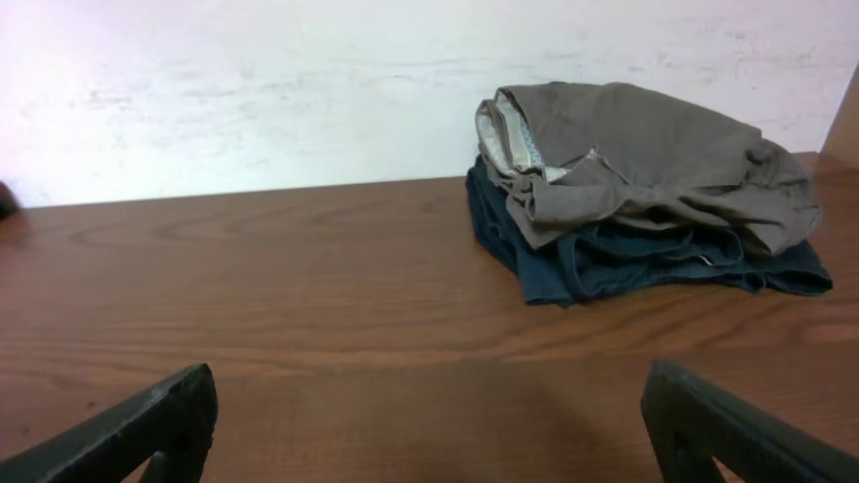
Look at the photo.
**Question:** How far would my fingertips travel in a straight line to get to the grey garment near 654,163, in inches? Roughly is fine. Number only.
**Answer:** 16

